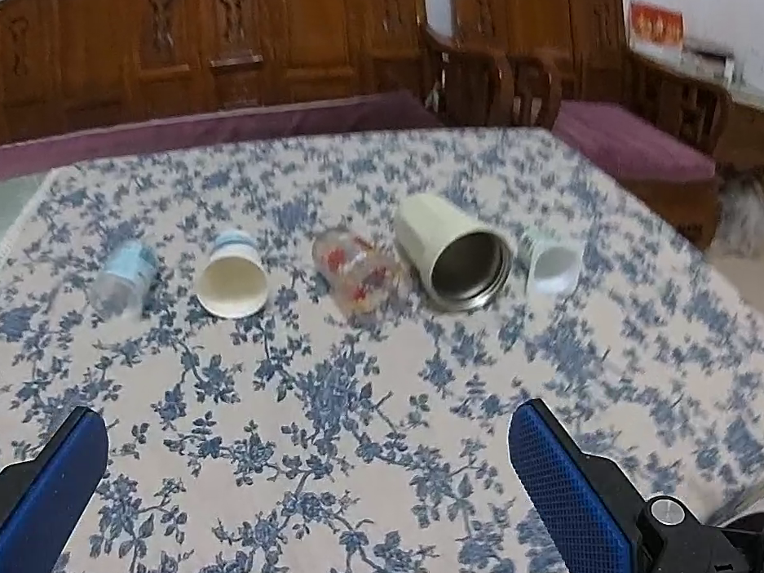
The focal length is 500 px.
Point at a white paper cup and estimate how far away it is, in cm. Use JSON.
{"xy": [231, 284], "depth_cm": 48.4}
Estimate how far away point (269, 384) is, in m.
0.42
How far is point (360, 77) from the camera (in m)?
1.46
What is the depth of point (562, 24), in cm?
143.5
